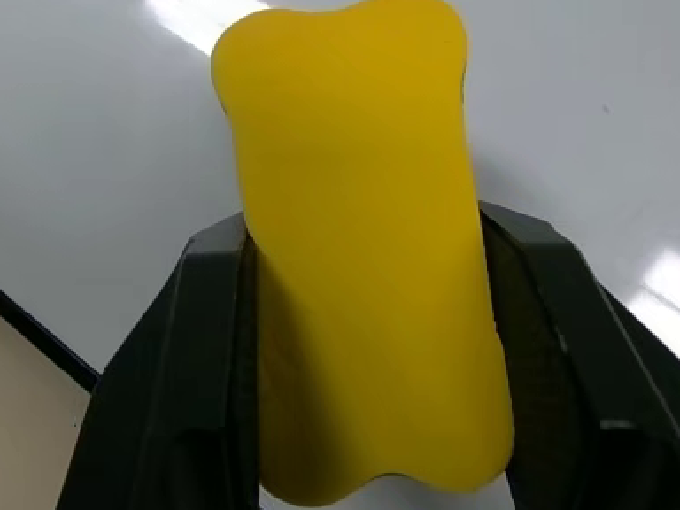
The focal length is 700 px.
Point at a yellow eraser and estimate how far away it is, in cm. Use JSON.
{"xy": [383, 376], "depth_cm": 8.0}
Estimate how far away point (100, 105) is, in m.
0.163
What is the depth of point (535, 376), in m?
0.072
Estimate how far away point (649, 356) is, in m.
0.067
